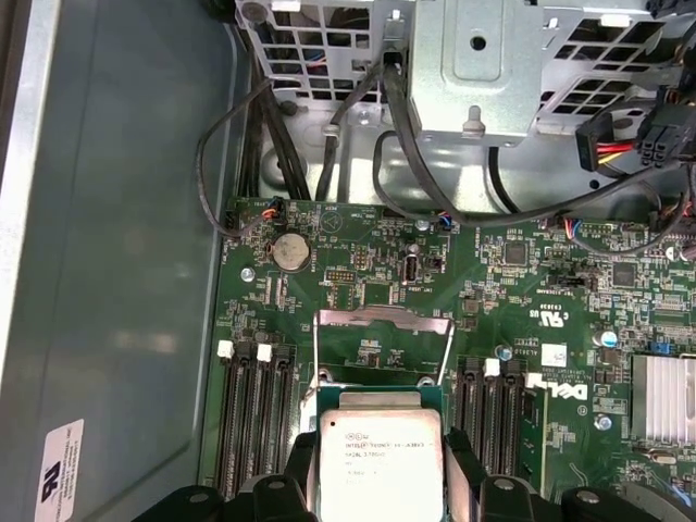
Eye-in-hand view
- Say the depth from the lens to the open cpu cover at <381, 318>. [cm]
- Approx. 22.9 centimeters
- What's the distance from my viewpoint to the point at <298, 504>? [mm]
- Approx. 98 millimeters
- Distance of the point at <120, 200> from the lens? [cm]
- Approx. 14.5 centimeters
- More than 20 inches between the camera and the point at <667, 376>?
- No
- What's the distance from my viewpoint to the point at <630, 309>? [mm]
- Approx. 228 millimeters
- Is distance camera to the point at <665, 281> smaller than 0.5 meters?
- Yes
